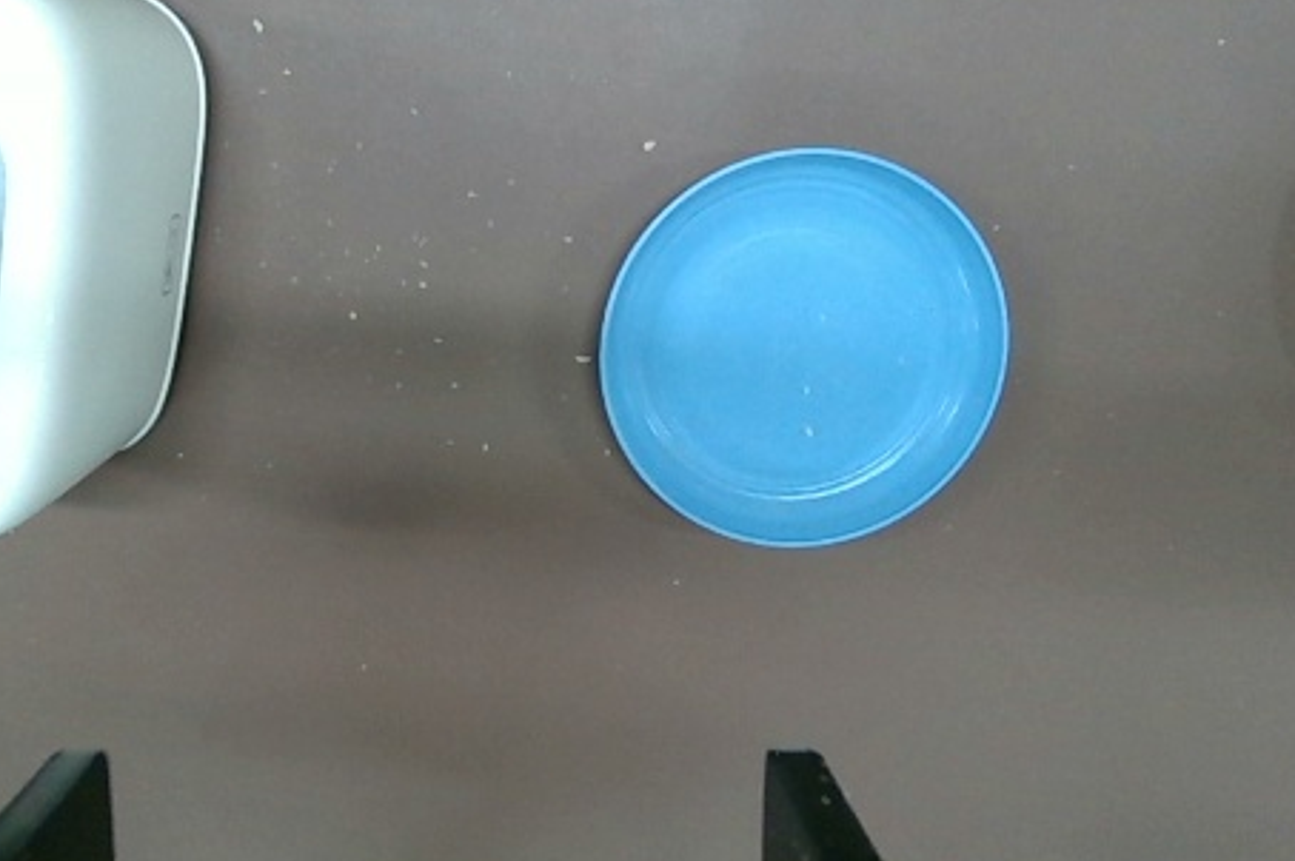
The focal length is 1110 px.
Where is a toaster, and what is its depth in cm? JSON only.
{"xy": [18, 89], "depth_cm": 37.9}
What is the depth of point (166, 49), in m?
0.479
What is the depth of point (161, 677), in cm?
60.2
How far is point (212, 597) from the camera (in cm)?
59.1
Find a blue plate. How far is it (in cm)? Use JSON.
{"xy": [802, 357], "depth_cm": 55.4}
